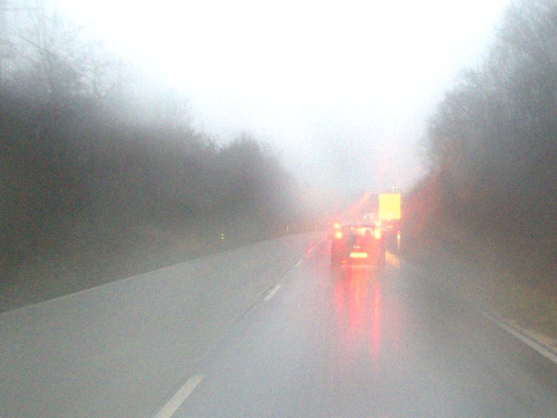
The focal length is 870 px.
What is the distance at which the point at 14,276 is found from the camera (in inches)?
845

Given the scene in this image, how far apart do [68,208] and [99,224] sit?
2.16 meters

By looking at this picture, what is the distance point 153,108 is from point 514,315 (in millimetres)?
43338

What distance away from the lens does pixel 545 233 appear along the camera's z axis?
1252 inches

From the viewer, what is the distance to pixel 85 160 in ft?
103

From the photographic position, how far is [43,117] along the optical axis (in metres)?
32.6

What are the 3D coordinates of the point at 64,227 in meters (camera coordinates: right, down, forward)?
(-7.49, 0.63, 31.30)

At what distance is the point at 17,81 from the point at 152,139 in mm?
19453

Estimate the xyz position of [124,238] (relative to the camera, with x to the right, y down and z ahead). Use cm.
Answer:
(-658, 121, 3789)

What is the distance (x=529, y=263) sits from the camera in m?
33.4

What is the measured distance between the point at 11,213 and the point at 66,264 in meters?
3.15

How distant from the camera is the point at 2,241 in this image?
2478cm

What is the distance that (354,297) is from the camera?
25.1 m

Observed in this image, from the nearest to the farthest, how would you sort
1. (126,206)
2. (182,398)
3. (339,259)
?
(182,398)
(339,259)
(126,206)

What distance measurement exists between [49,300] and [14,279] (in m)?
5.77

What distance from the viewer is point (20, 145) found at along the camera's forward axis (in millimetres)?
29080

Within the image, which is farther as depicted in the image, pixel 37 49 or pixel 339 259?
pixel 37 49

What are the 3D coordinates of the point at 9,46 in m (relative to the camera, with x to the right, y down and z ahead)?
(-8.20, -4.75, 27.46)

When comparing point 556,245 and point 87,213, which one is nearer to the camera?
point 556,245

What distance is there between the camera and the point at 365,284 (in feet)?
82.4

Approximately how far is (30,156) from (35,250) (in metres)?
5.62

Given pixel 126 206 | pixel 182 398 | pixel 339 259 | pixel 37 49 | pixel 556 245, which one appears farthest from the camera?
pixel 126 206

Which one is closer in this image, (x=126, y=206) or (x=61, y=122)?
(x=61, y=122)
